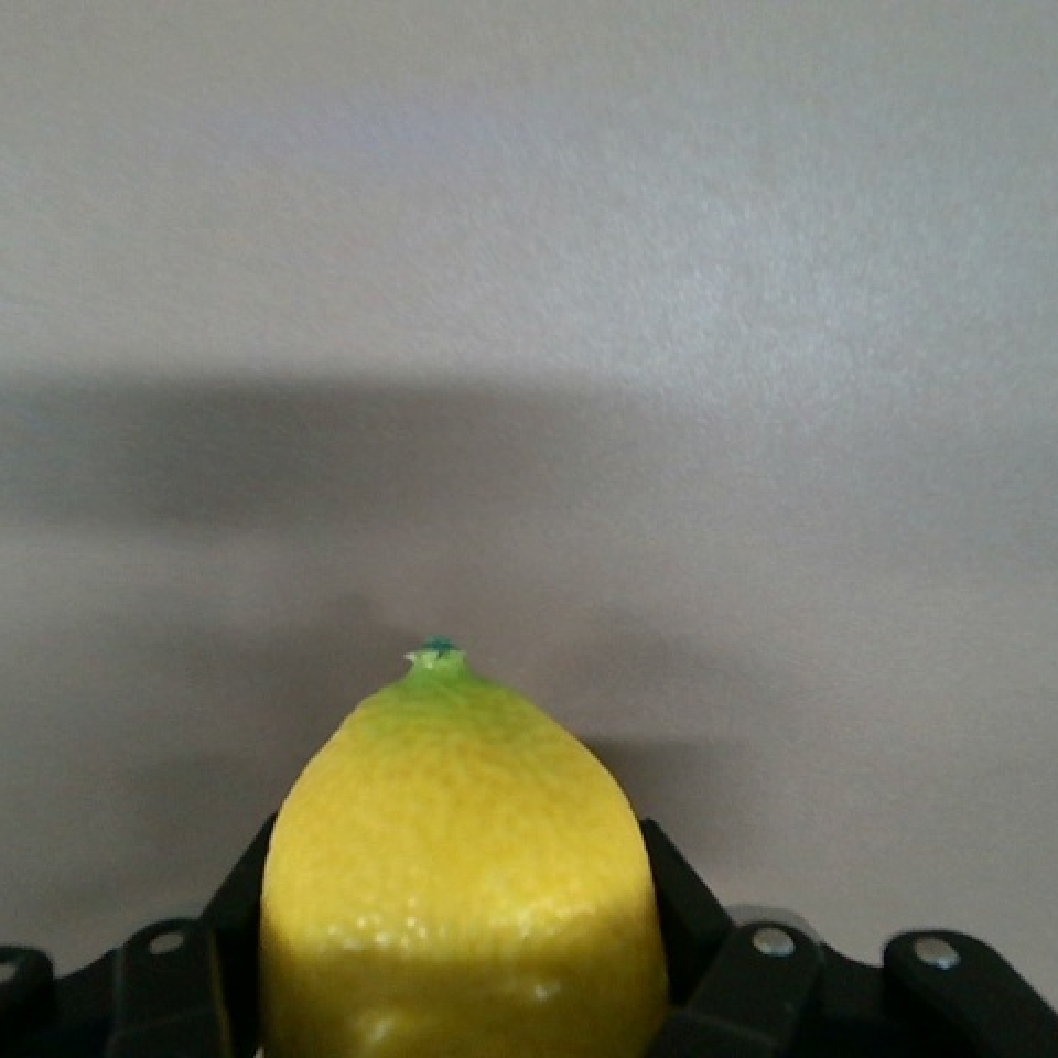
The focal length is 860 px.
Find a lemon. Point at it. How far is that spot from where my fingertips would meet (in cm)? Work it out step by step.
Where the fingertips would meet: at (469, 843), depth ≈ 16.4 cm
Lemon: at (459, 909), depth ≈ 10.6 cm
Ahead = object depth − fingertip depth = 10.6 − 16.4 = -5.8 cm
Right of the fingertips ≈ 0.3 cm
Down from the fingertips ≈ -1.3 cm
Total distance = √(ahead² + right² + down²) = √((-5.8)² + 0.3² + (-1.3)²) = 6.0 cm
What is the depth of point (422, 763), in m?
0.120
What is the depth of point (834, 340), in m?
0.166
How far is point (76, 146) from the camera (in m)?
0.159
